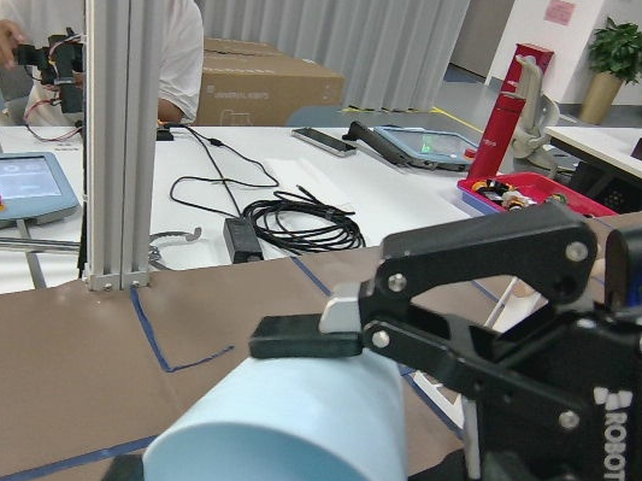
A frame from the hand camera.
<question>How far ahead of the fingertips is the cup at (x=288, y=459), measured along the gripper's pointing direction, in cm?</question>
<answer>roughly 0.7cm</answer>
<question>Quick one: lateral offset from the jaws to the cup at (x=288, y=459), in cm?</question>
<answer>left 0.9cm</answer>
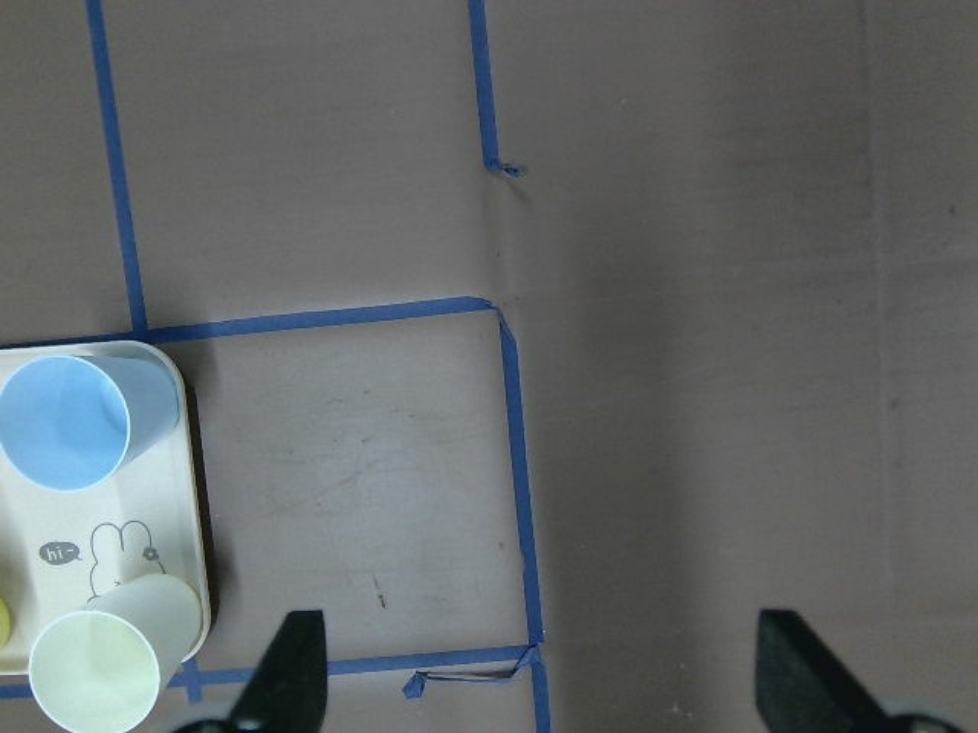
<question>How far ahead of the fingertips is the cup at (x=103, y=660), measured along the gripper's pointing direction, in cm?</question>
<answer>roughly 28.0cm</answer>
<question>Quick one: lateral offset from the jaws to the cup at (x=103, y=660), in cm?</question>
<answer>left 26.8cm</answer>
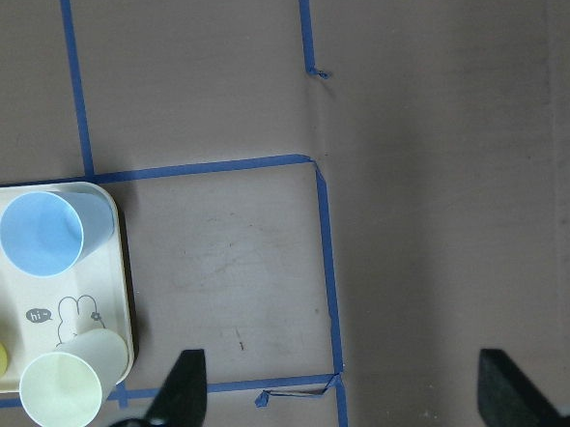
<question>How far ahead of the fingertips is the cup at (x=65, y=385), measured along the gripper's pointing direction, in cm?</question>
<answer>roughly 27.7cm</answer>
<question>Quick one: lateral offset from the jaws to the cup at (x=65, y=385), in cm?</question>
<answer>left 26.6cm</answer>
